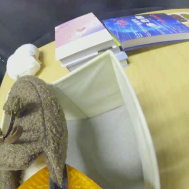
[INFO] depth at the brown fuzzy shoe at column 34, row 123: 0.124 m
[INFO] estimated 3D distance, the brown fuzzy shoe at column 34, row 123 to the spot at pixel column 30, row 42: 0.762 m
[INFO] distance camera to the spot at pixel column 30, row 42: 0.727 m
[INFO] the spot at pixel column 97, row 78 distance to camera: 0.220 m
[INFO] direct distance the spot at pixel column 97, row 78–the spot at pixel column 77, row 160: 0.204 m
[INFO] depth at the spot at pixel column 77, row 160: 0.289 m
